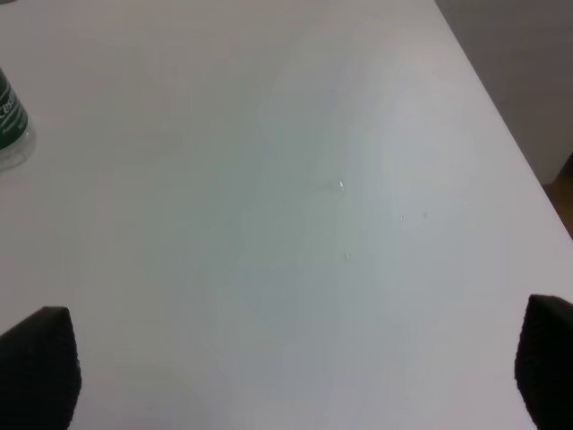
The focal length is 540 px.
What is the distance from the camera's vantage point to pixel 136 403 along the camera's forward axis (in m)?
0.335

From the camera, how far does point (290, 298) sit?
37.7 cm

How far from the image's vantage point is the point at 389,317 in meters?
0.368

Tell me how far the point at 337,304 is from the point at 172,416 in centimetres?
12.9

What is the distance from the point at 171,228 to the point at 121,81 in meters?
0.187

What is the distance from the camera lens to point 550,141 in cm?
112.6

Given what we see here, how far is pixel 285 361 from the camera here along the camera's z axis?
0.350 meters

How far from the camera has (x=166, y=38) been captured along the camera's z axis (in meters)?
0.559

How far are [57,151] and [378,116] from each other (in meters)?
0.281

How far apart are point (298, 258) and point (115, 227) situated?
5.65 inches

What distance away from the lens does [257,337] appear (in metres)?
0.360

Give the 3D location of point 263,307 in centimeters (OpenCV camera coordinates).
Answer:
(-1.4, 6.2, 37.3)

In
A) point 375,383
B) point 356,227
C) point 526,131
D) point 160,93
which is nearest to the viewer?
point 375,383

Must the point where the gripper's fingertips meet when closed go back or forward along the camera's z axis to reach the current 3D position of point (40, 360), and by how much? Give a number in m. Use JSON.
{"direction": "back", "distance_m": 0.025}

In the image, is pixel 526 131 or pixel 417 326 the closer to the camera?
pixel 417 326

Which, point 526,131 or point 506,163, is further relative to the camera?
point 526,131

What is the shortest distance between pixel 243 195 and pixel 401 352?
0.172 m

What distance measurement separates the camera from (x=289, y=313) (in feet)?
1.215

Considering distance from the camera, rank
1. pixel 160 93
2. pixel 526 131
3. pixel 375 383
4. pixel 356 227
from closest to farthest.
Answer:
pixel 375 383
pixel 356 227
pixel 160 93
pixel 526 131

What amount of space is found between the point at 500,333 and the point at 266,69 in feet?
1.055

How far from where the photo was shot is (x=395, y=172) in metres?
0.448

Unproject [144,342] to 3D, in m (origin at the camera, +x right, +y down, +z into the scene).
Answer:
(-0.092, 0.082, 0.359)

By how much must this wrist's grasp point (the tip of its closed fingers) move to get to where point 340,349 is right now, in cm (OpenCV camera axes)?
(3.2, 5.5, 23.5)

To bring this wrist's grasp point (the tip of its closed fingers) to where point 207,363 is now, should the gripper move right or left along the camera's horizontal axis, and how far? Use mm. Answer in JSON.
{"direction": "left", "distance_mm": 55}

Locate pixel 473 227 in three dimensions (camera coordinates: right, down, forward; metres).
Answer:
(0.144, 0.007, 0.413)

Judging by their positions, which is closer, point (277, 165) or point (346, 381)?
point (346, 381)

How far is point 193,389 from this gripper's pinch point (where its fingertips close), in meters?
0.241
